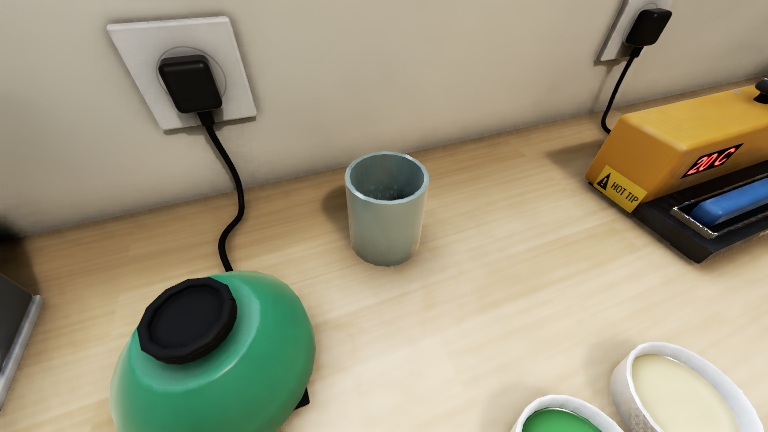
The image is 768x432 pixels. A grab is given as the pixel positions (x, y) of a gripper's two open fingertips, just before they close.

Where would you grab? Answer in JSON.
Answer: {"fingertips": [[335, 200], [436, 203]]}

